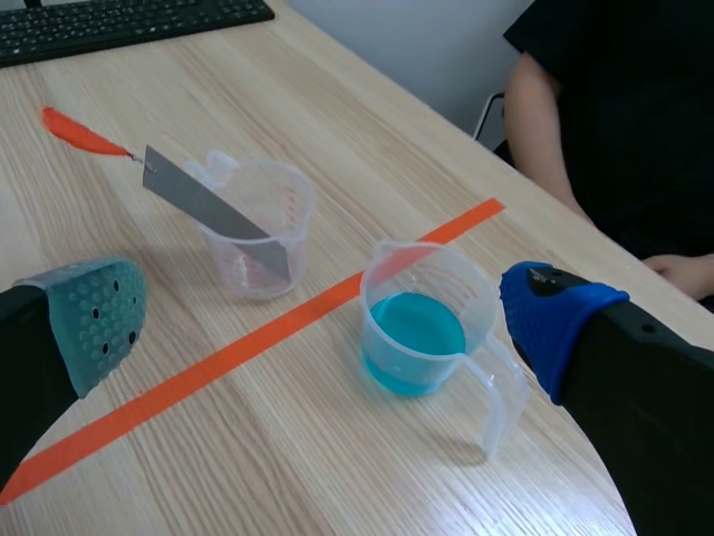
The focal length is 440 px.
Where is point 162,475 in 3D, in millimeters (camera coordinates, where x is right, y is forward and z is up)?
(-133, 285, -138)

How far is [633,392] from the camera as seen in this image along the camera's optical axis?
0.074 m

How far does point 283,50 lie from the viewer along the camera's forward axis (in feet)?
2.113

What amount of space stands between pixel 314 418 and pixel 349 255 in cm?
15.9

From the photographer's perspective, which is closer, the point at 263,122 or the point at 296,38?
the point at 263,122

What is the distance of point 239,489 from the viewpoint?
0.934 feet

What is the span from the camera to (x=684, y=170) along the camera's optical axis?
1.867 ft

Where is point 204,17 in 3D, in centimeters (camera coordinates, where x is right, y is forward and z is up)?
(-24.1, 65.3, 37.6)

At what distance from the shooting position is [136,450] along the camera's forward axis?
0.292 metres

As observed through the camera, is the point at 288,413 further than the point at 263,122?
No

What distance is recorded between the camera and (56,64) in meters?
0.557

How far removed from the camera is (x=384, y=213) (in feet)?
1.505

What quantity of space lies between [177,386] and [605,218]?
0.595 meters

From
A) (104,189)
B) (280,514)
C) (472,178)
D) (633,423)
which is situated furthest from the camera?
(472,178)

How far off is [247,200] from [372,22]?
61.2 cm

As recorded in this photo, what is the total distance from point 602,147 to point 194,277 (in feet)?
1.864

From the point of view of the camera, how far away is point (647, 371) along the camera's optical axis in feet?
0.233

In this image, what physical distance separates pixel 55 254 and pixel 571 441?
0.458 m

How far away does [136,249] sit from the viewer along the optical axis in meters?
0.394

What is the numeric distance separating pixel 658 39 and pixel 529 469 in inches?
21.40

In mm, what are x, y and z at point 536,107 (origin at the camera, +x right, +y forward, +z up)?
(264, 666, 243)

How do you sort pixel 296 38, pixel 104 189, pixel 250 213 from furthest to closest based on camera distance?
pixel 296 38 → pixel 104 189 → pixel 250 213

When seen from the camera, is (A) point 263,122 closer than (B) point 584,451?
No
